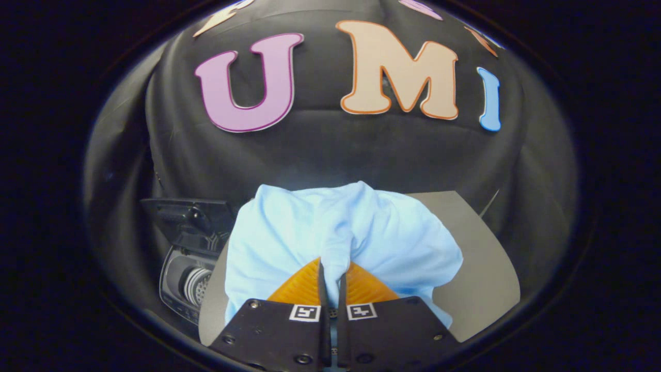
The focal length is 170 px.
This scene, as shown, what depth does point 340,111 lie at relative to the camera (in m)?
0.34

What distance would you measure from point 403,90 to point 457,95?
175 millimetres

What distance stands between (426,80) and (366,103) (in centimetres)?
17.3

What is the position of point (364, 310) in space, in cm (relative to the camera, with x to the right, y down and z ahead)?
(1.4, 6.4, 6.0)

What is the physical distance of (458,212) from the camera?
0.772ft

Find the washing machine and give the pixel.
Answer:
(188, 281)

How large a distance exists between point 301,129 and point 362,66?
22.5cm

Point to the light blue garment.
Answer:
(310,232)

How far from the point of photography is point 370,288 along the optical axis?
0.09 m

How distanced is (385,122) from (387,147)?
7.7 cm

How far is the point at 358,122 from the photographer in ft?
1.19

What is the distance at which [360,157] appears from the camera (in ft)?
1.39

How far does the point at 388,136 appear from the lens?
0.39 m

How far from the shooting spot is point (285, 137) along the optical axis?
385 millimetres

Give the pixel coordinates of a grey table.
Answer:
(485, 279)

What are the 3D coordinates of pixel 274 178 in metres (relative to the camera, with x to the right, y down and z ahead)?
(-0.169, -0.046, 0.459)

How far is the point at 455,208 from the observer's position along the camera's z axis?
24.4 cm

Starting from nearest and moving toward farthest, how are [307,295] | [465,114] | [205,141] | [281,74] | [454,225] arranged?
1. [307,295]
2. [454,225]
3. [281,74]
4. [465,114]
5. [205,141]

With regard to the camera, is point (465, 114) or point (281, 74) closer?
point (281, 74)

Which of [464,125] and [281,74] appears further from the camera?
[464,125]
